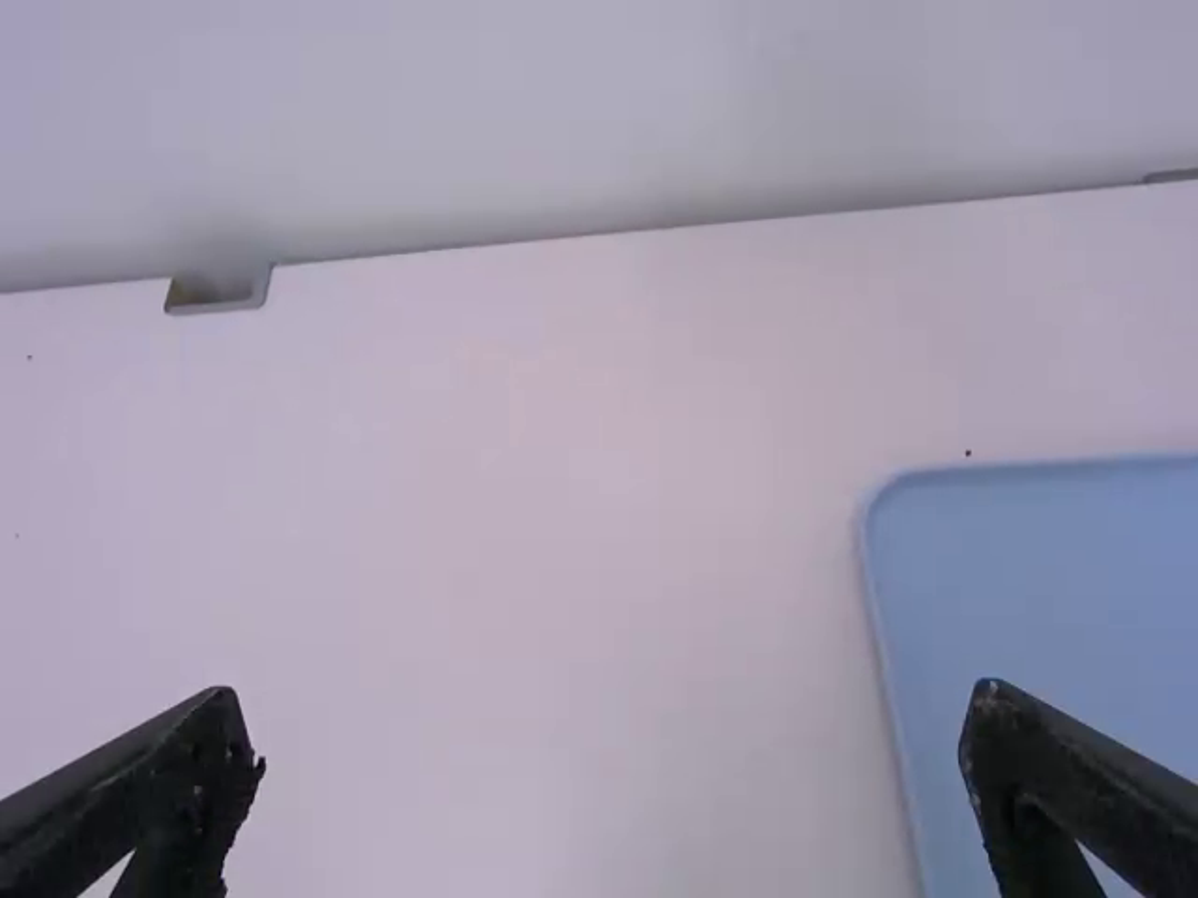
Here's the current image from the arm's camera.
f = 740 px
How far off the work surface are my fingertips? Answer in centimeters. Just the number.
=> 23.0
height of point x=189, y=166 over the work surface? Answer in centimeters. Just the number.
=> 6.1
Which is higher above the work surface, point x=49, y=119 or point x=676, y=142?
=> point x=49, y=119
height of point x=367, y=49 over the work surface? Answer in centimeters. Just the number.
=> 11.4
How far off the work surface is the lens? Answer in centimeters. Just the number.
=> 33.0
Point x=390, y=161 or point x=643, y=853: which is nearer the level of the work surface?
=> point x=643, y=853
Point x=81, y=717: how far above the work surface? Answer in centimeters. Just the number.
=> 0.0
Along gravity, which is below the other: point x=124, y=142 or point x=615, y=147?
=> point x=615, y=147
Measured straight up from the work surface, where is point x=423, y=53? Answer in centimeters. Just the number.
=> 10.8
